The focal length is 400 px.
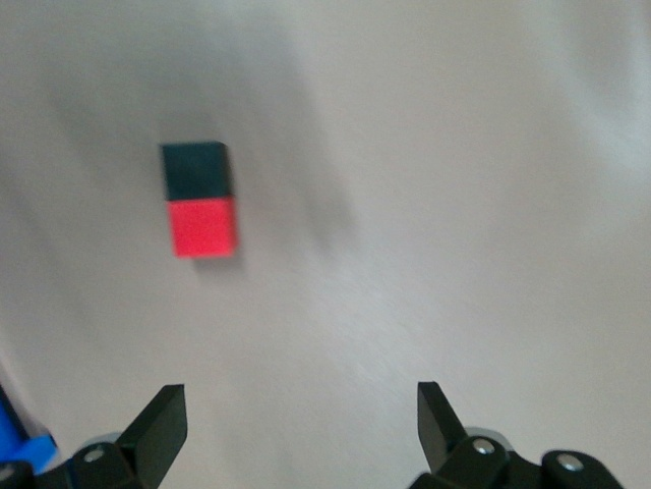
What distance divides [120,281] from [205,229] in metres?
0.089

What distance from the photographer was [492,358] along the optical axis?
30.8 cm

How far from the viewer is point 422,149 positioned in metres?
0.277

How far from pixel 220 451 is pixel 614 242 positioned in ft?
1.131

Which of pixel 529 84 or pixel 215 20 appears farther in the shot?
pixel 529 84

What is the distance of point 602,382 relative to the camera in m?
0.319

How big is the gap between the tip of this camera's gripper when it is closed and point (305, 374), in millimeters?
139

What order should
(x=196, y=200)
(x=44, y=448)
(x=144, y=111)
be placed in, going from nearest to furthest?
1. (x=196, y=200)
2. (x=144, y=111)
3. (x=44, y=448)

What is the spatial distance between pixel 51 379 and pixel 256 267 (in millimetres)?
170

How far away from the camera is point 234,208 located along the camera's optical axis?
0.270m

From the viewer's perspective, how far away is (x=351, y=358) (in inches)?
11.75

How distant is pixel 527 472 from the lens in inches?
3.91

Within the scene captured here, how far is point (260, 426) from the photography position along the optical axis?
30.2 cm

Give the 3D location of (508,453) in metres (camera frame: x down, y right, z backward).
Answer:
(0.054, 0.047, -0.102)

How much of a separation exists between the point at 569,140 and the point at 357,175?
158mm

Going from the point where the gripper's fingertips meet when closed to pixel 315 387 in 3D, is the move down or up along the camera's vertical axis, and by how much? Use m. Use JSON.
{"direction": "down", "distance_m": 0.048}

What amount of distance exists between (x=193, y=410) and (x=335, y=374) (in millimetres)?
110

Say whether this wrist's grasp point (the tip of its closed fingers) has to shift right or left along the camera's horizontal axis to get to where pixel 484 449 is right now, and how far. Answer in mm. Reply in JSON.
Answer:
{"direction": "right", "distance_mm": 51}

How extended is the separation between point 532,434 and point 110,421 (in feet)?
1.095

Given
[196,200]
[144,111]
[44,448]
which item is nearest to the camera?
[196,200]

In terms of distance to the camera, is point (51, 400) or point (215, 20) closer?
point (215, 20)

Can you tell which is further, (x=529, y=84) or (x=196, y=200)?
(x=529, y=84)

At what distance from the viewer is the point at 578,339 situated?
0.311 m

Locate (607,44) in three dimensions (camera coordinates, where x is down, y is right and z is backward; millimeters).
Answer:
(-142, 197, -275)

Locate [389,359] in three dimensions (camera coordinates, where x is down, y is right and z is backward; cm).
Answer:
(8.6, 4.7, -30.1)

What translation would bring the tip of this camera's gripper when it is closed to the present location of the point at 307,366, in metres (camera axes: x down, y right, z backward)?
(0.031, -0.005, -0.133)

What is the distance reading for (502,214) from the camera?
0.290m
